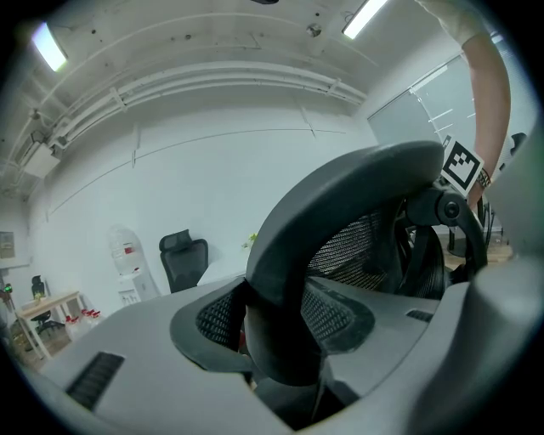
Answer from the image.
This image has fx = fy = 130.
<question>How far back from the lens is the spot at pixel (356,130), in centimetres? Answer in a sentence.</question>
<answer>Seen from the camera, the spot at pixel (356,130) lies at a depth of 320.1 cm.</answer>
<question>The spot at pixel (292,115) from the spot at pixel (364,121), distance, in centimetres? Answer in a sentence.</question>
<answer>The spot at pixel (292,115) and the spot at pixel (364,121) are 234.4 cm apart.</answer>
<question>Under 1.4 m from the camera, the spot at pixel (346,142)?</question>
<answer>nope</answer>
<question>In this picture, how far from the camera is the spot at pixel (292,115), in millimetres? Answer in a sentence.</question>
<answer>The estimated depth of the spot at pixel (292,115) from the camera is 2533 mm.</answer>
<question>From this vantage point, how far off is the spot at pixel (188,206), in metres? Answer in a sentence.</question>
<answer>The spot at pixel (188,206) has a depth from the camera of 1.712 m.</answer>
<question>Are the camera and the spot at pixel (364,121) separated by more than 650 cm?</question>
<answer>nope</answer>
